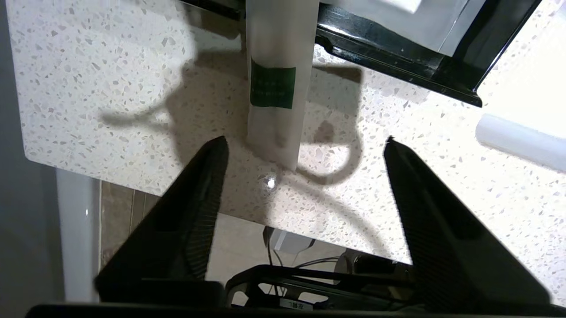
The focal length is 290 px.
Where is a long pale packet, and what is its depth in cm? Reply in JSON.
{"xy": [274, 80], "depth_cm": 15.1}
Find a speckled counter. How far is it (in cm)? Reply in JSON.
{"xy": [111, 88], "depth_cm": 19.8}
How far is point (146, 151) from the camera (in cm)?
22.1
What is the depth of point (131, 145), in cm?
21.9
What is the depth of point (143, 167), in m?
0.228
